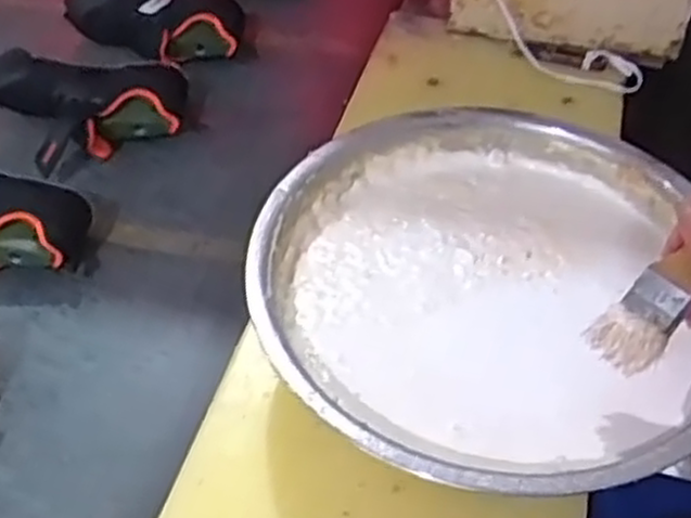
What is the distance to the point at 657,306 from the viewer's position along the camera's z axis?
487mm

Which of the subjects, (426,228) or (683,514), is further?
(426,228)

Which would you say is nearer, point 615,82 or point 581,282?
point 581,282

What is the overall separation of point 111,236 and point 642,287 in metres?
0.49

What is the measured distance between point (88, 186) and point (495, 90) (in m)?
0.42

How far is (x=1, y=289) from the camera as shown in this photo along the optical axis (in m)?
0.73

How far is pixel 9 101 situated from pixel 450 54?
18.30 inches

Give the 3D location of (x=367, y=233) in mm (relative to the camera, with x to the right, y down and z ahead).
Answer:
(17, -19, 636)

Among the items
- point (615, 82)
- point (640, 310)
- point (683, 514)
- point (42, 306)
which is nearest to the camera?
point (640, 310)

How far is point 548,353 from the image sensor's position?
0.56m

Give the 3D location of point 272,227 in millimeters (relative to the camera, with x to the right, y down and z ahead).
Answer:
(-51, -22, 588)

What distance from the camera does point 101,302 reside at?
0.71 metres

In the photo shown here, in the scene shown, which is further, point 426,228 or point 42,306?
point 42,306

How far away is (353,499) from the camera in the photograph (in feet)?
1.79

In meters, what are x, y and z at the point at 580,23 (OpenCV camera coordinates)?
(0.251, -0.252, 0.878)

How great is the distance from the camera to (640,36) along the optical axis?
2.863ft

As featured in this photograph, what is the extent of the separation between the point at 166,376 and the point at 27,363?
115 mm

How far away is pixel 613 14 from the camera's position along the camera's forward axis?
2.821ft

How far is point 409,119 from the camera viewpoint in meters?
0.67

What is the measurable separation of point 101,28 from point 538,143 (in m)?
0.57

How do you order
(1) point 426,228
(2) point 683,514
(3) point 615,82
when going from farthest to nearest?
(3) point 615,82
(1) point 426,228
(2) point 683,514

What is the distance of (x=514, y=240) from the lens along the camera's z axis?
0.62 metres

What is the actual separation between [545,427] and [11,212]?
477 mm
